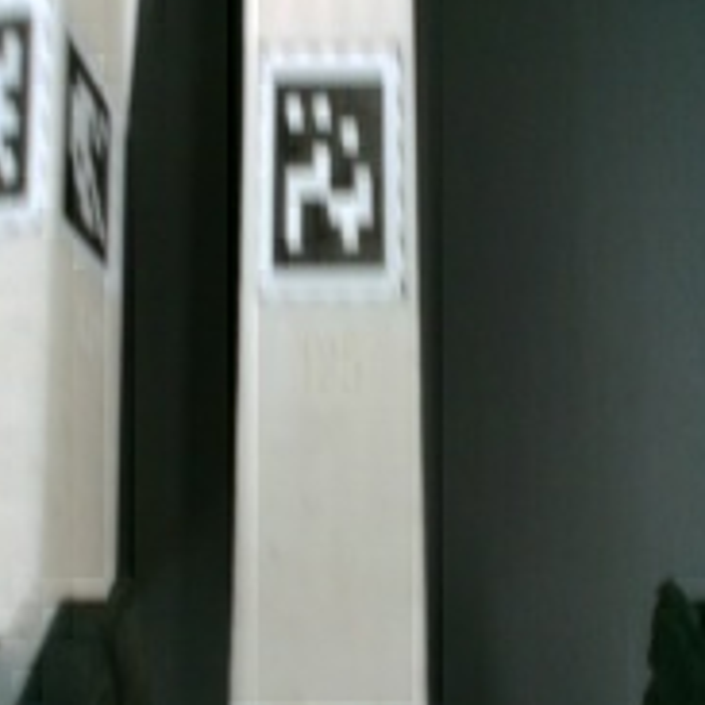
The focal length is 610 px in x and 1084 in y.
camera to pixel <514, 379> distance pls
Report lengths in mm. 131 millimeters
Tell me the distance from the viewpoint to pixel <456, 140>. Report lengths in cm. 13.7 centimeters
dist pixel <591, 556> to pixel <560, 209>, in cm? 4.3 centimeters
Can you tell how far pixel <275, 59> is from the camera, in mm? 107 millimeters
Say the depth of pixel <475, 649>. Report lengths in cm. 12.4 centimeters
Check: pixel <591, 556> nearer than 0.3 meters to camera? yes
